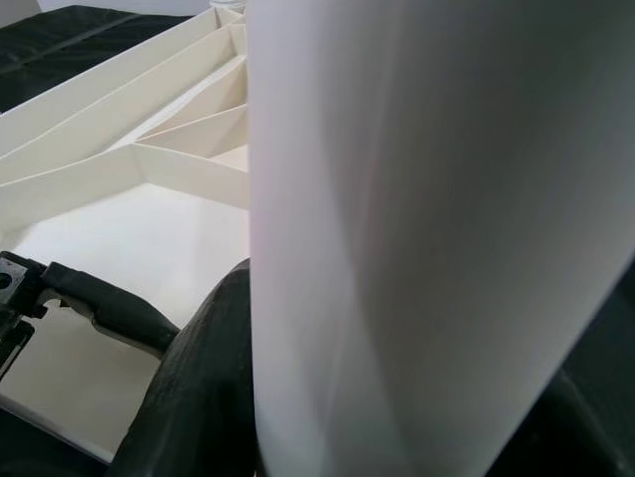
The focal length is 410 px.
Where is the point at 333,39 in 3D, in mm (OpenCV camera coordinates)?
(2, -21, 43)

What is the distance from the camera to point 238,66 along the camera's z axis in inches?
14.27

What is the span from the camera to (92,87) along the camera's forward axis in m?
0.346

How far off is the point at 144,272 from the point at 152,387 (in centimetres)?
16.0

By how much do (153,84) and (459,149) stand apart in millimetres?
374

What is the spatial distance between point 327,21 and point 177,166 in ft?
0.771

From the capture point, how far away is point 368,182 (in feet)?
0.158

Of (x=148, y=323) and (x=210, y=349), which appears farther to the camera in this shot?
(x=148, y=323)

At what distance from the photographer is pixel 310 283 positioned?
0.057 meters

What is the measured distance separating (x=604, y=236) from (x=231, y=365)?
5.3 cm

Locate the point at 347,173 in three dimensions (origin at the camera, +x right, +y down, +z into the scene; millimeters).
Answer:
(4, -8, 49)

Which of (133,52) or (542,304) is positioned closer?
(542,304)

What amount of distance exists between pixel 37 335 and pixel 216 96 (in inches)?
8.98

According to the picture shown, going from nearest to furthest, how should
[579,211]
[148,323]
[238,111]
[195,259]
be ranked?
[579,211]
[148,323]
[195,259]
[238,111]

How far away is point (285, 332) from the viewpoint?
0.062 metres

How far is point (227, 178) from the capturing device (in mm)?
253

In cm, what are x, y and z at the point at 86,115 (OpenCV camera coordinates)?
(-17.7, -9.4, 30.7)

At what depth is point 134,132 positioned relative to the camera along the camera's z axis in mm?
323

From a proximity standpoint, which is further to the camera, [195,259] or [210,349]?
[195,259]

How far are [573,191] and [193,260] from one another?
192mm

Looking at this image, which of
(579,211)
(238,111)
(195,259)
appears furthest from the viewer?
(238,111)

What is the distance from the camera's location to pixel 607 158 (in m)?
0.042

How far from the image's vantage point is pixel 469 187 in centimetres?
4.5
